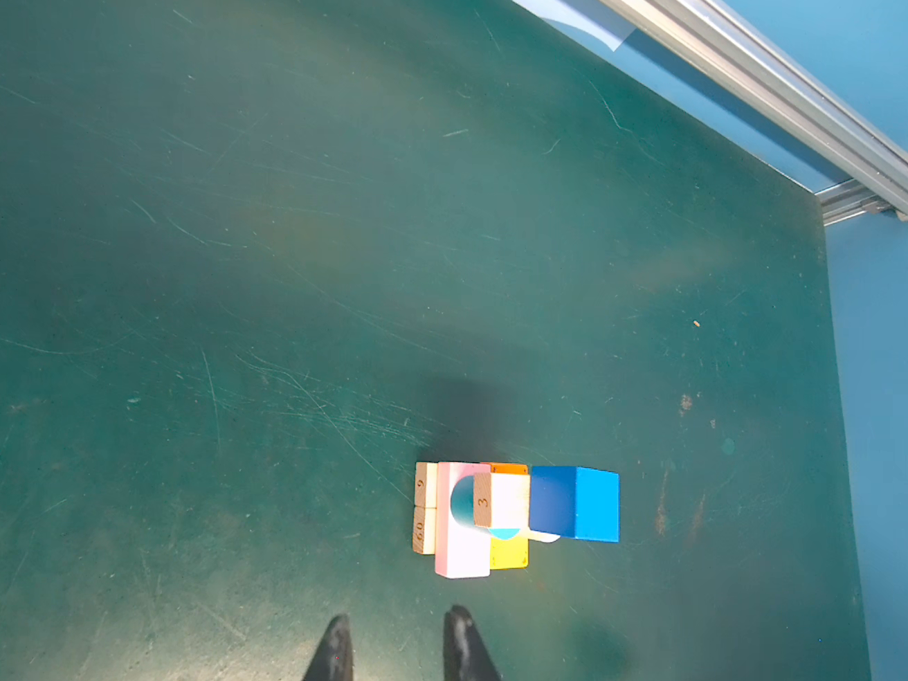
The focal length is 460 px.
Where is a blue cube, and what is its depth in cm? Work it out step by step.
Location: (574, 493)
Opposite edges: (530, 502), (618, 505)
Size in the image = √((618 − 530)² + (505 − 502)²) = 88 px
Real size ≈ 4.0 cm
Distance = focal length × real size ÷ size in the image = 460 × 4.0 ÷ 88 = 20.9 cm
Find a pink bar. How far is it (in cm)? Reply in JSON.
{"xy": [463, 542], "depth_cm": 26.5}
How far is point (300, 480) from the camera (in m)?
0.259
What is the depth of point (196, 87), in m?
0.264
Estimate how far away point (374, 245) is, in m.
0.301
